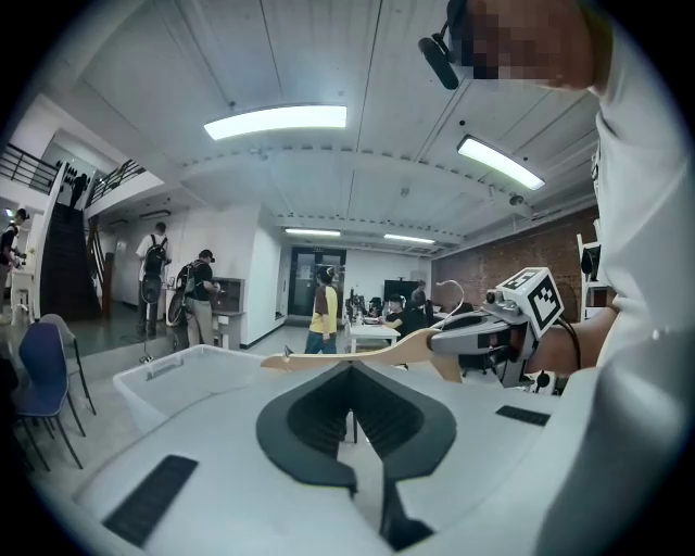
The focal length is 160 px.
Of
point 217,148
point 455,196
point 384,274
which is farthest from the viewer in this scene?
point 384,274

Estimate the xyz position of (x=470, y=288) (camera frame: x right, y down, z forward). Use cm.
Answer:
(317.6, 23.2, 357.7)

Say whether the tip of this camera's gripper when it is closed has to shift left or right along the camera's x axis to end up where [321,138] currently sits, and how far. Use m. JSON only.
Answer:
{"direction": "left", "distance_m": 0.277}

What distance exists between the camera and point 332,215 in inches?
139.67

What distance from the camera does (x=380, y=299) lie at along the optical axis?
15.736ft

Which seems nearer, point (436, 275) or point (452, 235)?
point (452, 235)

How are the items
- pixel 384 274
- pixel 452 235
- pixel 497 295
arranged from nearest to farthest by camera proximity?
pixel 497 295
pixel 452 235
pixel 384 274

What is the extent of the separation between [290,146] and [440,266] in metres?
5.173

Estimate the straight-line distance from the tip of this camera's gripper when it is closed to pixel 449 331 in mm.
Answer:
147

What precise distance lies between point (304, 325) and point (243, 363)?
4439mm

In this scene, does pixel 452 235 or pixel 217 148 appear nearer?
pixel 217 148

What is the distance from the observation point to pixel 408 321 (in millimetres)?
2241

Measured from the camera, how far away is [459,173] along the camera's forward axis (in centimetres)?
174.9

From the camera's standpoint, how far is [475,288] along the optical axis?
3428 millimetres

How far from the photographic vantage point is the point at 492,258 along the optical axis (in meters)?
2.956

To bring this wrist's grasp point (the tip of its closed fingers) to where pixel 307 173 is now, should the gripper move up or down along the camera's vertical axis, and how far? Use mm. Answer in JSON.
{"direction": "up", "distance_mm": 1613}

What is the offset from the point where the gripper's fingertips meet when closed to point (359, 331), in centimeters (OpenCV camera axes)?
(17.2, 61.6, 191.1)

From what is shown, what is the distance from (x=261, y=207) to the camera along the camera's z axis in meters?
2.928

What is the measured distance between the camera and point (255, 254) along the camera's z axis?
297.7 cm

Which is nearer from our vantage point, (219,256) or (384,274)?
(219,256)

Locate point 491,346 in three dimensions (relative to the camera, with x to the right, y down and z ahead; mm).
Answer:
(175, 81, 150)

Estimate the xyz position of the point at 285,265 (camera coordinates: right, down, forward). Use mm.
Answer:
(-1805, -408, 4697)

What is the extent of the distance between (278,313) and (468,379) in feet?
15.555

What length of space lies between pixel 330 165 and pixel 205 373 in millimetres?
2270

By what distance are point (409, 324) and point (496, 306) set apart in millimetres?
2243

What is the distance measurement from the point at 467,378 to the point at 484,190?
290.1cm

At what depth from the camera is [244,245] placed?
111.45 inches
